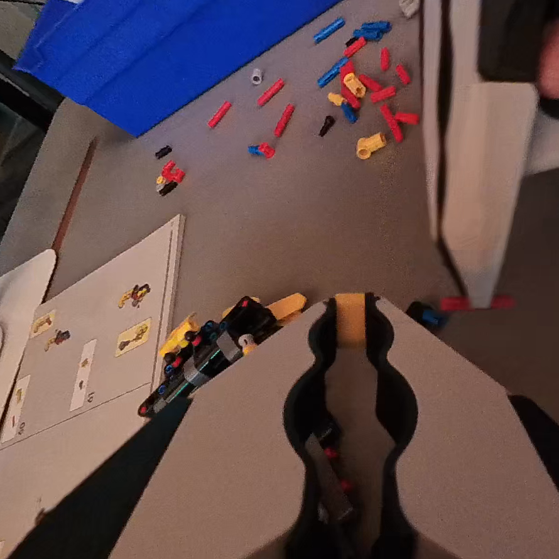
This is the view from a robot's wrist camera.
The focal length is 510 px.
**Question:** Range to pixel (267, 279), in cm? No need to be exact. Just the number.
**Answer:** 29

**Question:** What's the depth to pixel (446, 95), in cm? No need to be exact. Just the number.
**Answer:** 16

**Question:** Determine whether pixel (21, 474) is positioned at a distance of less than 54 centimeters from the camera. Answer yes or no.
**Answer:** Yes

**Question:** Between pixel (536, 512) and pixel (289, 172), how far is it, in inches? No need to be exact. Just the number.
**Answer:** 11

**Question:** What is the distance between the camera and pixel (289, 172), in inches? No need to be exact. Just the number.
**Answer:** 13

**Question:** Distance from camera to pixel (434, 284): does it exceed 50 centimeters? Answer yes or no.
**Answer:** No

